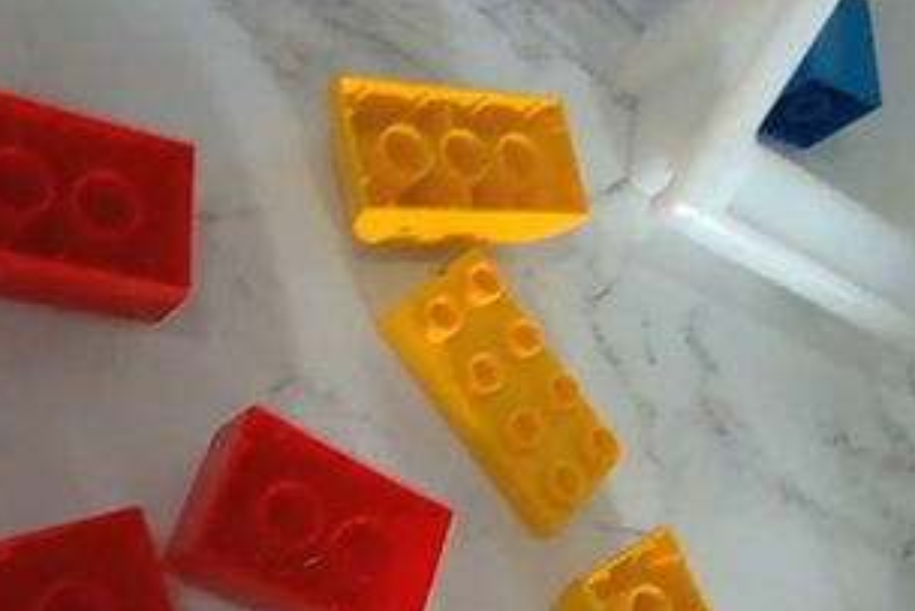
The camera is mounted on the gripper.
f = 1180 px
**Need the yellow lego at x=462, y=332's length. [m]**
Estimated 0.061 m.

